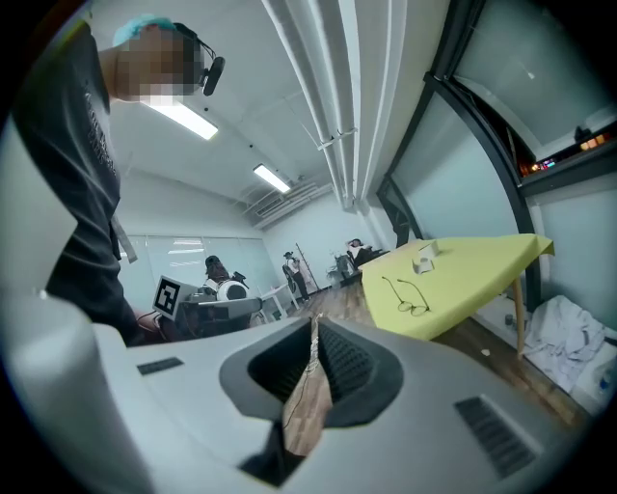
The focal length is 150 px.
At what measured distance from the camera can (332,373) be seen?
81mm

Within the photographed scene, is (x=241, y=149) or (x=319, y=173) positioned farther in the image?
(x=319, y=173)

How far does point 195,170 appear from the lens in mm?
2177

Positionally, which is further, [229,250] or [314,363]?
[229,250]

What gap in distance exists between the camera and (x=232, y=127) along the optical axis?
5.841ft

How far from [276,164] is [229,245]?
2.16m

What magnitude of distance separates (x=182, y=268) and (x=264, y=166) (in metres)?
2.27

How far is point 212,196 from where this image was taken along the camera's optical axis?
3162mm

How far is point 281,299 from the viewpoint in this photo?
11.738 ft

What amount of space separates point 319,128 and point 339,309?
106.45 inches

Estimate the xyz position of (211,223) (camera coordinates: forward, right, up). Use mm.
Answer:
(2858, -2277, 473)

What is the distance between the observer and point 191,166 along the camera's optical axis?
2.05 m

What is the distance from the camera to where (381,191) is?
108.30 inches

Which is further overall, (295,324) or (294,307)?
(294,307)

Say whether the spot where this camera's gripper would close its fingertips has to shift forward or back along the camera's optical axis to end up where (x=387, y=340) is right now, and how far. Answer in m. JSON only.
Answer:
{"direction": "back", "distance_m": 0.042}

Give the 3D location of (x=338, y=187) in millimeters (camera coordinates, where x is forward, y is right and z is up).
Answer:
(2601, 486, 1066)

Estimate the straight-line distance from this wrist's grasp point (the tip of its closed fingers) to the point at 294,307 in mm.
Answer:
4028

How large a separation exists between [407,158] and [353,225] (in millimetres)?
2595

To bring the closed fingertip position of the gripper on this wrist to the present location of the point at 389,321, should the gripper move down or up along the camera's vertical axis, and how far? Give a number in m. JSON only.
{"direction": "down", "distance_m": 0.223}

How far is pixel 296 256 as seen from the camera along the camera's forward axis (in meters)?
4.29

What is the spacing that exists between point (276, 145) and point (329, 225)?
8.138ft

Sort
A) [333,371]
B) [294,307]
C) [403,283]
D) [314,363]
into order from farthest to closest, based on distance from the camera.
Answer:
[294,307]
[314,363]
[403,283]
[333,371]

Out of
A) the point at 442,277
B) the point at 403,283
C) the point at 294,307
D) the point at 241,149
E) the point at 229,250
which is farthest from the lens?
the point at 294,307

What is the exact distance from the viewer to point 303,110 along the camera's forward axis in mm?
1836

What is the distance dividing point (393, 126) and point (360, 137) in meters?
0.43

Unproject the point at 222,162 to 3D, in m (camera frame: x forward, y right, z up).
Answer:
(2.356, -1.781, 1.607)

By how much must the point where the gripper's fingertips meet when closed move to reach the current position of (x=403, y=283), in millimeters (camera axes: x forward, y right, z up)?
(573, 483, -151)
